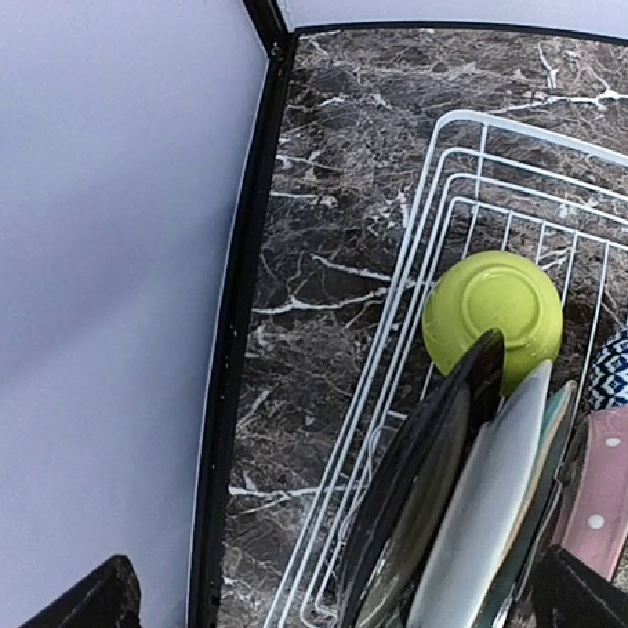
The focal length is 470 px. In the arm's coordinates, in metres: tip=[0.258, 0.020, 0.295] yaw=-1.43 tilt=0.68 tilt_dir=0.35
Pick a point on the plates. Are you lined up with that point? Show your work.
Plates: pixel (483, 509)
Going straight down, the gripper lands at: (371, 526)
Error right in the picture ≈ 0.042 m
Error up in the picture ≈ 0.004 m
Picture right, in the arm's axes = (cos(yaw), sin(yaw)) = (cos(-1.43), sin(-1.43)) = (0.140, -0.990)
Picture up, in the arm's axes = (-sin(yaw), cos(yaw)) = (0.990, 0.140)
Move = error right · picture right + error up · picture up = 0.042 · (0.140, -0.990) + 0.004 · (0.990, 0.140) = (0.010, -0.041) m
Goal = tip + move = (0.258, 0.020) + (0.010, -0.041) = (0.268, -0.021) m
Length of the move = √(0.010² + (-0.041)²) = 0.042 m
Lined up (within 0.02 m)? 0.042 ≥ 0.02, so no
